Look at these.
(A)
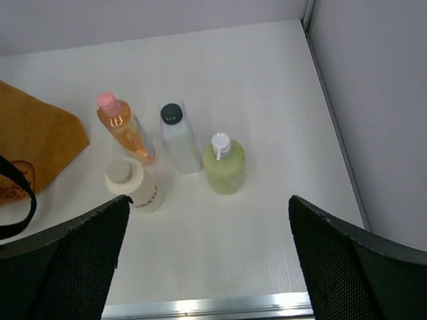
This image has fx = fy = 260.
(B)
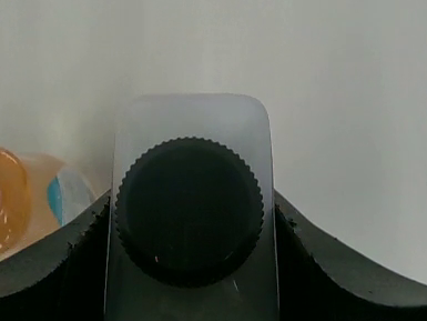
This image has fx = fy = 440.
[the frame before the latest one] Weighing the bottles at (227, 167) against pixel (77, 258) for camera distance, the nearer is pixel (77, 258).
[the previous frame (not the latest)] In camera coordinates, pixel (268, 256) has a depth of 0.493 m.
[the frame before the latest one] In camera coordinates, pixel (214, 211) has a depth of 0.538 m.
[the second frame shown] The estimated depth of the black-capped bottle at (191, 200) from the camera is 0.094 m.
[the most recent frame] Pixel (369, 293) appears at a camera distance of 0.069 m.
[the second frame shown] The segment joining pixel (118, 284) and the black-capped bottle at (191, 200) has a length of 0.033 m.
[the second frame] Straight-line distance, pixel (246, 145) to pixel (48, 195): 0.183 m.
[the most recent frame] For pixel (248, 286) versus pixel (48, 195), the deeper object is pixel (48, 195).
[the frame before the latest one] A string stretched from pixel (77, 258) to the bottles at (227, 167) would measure 0.361 m.
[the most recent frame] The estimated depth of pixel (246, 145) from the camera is 0.120 m.
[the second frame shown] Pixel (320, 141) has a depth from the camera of 0.407 m.
